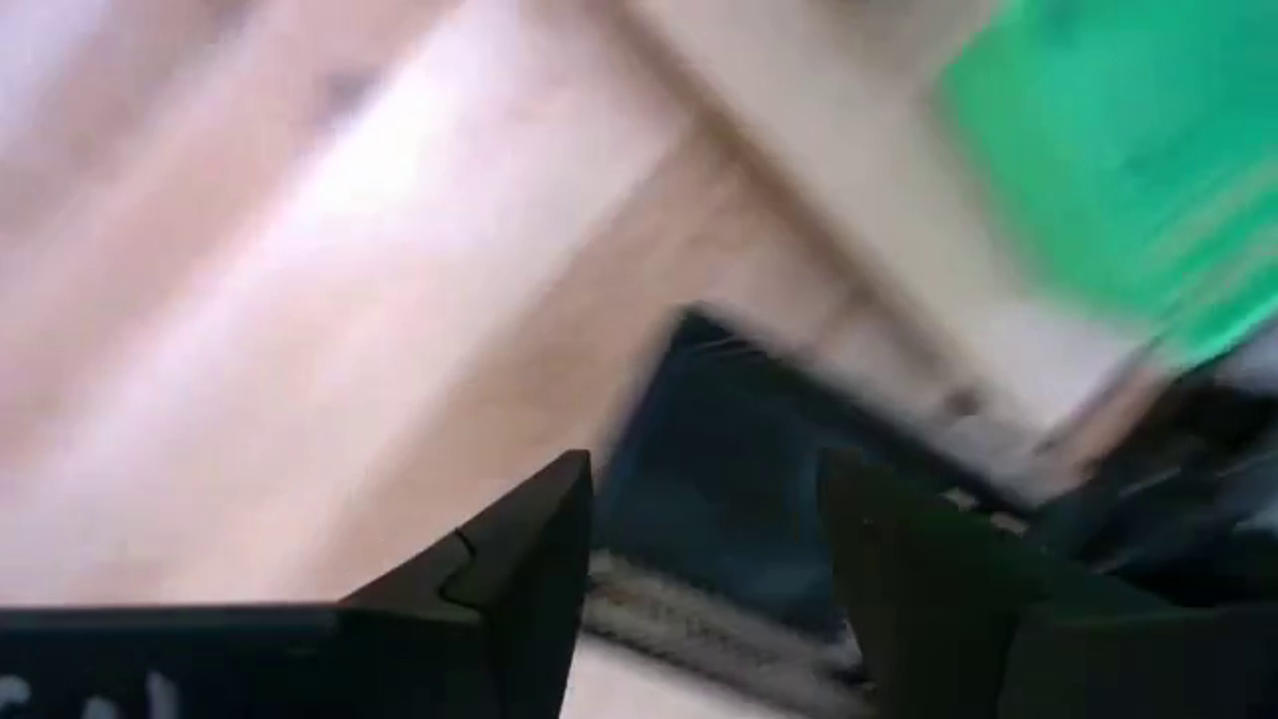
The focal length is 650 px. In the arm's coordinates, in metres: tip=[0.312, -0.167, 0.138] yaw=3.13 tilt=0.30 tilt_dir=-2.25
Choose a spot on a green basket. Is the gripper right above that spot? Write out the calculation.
Green basket: at (1111, 92)
Spot straight below the gripper: (603, 373)
Offset right in the picture: about 0.181 m
Offset up in the picture: about 0.103 m
Picture right, in the arm's axes = (cos(yaw), sin(yaw)) = (cos(3.13), sin(3.13)) = (-1.000, 0.012)
Picture up, in the arm's axes = (-sin(yaw), cos(yaw)) = (-0.012, -1.000)
Move = offset right * picture right + offset up * picture up = 0.181 * (-1.000, 0.012) + 0.103 * (-0.012, -1.000) = (-0.182, -0.101) m
Goal = tip + move = (0.312, -0.167) + (-0.182, -0.101) = (0.130, -0.268) m
Distance to move = sqrt((-0.182)^2 + (-0.101)^2) = 0.208 m
Lined up (within 0.02 m)? 0.208 >= 0.02, so no
